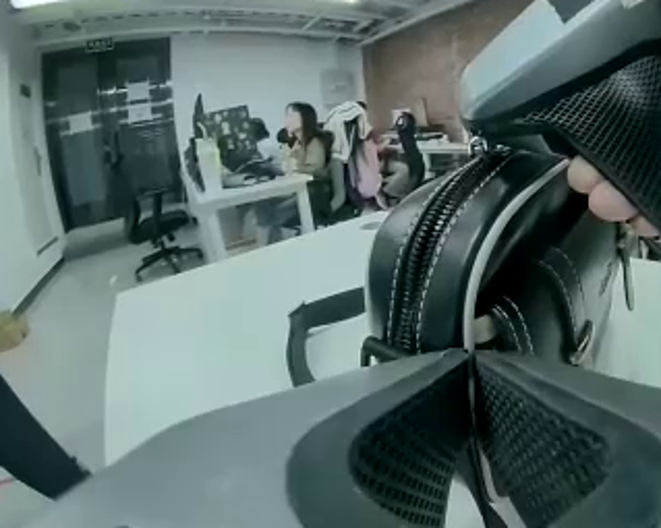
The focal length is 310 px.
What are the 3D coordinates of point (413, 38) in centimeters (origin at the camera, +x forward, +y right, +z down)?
(354.7, 89.3, -304.5)

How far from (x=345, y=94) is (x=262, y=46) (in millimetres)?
1414

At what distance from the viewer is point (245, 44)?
3.970m

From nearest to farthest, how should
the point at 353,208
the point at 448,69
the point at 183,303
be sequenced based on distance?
the point at 183,303 < the point at 353,208 < the point at 448,69

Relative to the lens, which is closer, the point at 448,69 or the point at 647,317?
the point at 647,317

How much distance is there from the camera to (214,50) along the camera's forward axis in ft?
12.690

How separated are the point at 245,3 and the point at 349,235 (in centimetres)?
398.0

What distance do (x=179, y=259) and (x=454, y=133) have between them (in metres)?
3.240

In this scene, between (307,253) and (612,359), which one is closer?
(612,359)

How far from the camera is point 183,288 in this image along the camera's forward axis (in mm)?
564

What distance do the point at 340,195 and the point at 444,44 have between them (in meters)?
2.685

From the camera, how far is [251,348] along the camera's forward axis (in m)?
0.374

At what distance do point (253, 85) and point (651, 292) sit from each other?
488.7 centimetres

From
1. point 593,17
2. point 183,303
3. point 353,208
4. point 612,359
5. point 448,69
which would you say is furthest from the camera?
point 448,69

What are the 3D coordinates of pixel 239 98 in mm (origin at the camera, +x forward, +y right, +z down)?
(4183, -1365, -2149)

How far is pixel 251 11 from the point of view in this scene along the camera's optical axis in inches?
134.16

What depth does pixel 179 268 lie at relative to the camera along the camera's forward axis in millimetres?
2944

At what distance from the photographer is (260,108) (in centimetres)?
430.5

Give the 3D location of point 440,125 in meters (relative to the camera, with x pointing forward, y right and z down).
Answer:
(3.569, 1.289, -1.751)

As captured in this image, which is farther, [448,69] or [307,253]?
[448,69]

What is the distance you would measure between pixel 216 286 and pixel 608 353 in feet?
1.786

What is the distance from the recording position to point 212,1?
3046 mm

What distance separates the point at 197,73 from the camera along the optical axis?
390.1 cm
